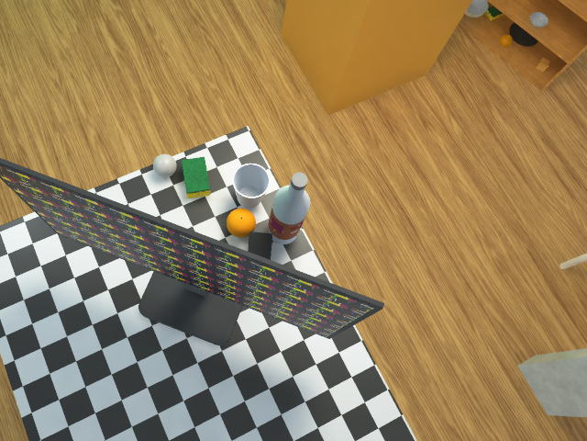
**need distance the ball @ (164,165) to the cup @ (250,184)
Tell me briefly.**
The distance is about 0.21 m.

**Is the spot at pixel (170,146) nearer to the point the photo was taken from than the ball @ (164,165)? (yes/no)**
No.

**how far past the bottle @ (289,210) is the cup @ (250,184), depth-wise
Tell me briefly.**
Depth difference is 0.22 m.

**please estimate depth for the spot at pixel (497,251)
Tell me briefly.**
2.33 m.

